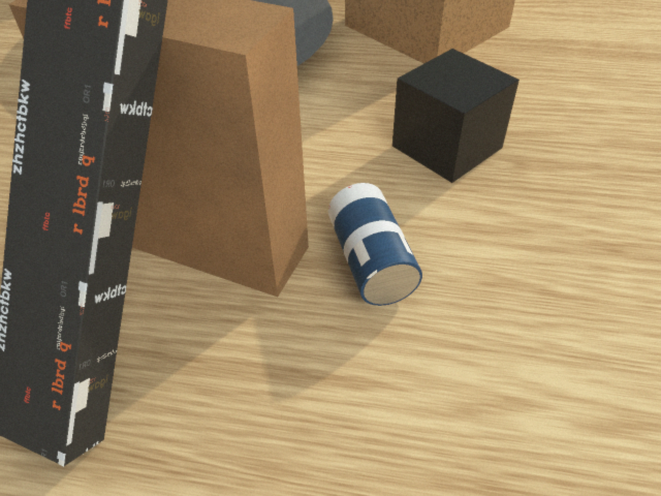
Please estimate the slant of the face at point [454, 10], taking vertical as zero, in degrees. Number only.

0

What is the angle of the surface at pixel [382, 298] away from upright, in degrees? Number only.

0

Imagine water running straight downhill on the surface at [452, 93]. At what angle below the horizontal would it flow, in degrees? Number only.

0

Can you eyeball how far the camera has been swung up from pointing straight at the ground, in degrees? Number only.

43

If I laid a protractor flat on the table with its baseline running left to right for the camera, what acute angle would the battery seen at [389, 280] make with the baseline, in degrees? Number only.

74

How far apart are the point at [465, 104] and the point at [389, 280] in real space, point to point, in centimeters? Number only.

11.9

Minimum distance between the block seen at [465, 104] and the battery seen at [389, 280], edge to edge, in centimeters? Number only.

5.6

